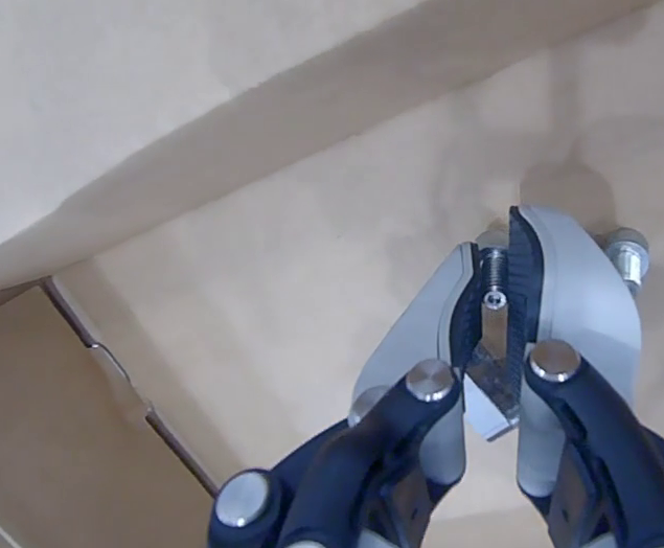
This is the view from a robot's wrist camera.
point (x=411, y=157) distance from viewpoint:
134 millimeters
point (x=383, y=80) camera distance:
88 millimeters
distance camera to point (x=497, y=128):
118 millimeters
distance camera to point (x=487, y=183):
126 millimeters
